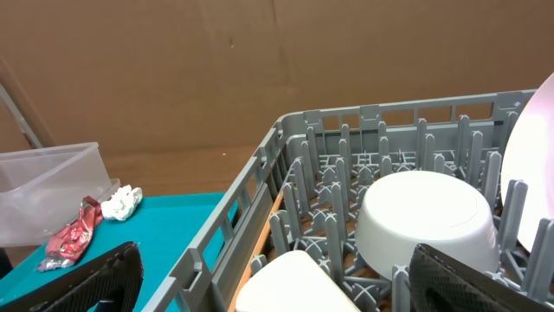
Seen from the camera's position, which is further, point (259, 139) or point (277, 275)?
point (259, 139)

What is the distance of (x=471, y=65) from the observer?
501 millimetres

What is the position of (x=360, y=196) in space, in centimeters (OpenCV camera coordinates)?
(11.4, 5.5, 37.3)

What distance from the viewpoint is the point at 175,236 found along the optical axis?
1.346 feet

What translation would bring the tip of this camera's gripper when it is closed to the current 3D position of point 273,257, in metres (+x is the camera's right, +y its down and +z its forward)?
(0.000, 0.084, 0.229)

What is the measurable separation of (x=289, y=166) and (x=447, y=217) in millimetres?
293

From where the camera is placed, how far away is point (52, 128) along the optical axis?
0.823 meters

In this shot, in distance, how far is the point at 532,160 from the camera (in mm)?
270

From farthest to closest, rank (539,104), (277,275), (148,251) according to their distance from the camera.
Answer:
(148,251) > (539,104) > (277,275)

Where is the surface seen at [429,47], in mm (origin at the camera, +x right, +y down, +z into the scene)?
(280, -194, 503)

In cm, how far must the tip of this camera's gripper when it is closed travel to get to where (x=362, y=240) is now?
17.7

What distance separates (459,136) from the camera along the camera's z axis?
1.350 ft

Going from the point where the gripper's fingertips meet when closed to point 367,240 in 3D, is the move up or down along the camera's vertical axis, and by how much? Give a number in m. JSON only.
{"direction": "down", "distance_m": 0.039}

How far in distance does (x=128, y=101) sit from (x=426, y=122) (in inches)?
26.34

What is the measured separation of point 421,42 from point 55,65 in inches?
33.64

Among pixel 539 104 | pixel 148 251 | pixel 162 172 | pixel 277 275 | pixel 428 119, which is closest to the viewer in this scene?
pixel 277 275

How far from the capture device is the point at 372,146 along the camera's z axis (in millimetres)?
476

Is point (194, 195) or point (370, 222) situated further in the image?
point (194, 195)

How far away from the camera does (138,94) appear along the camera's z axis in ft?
2.265

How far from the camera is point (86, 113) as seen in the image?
2.501 ft

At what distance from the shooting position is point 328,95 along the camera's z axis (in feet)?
1.913

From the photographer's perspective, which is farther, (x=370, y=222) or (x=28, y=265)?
(x=28, y=265)

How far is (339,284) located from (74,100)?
81.6 centimetres

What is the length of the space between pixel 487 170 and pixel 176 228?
0.406 meters

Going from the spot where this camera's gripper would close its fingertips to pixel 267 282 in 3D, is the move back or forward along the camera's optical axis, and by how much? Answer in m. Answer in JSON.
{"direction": "forward", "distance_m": 0.086}

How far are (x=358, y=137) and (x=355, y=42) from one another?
0.617ft

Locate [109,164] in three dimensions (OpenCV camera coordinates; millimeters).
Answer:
(-442, 25, 748)
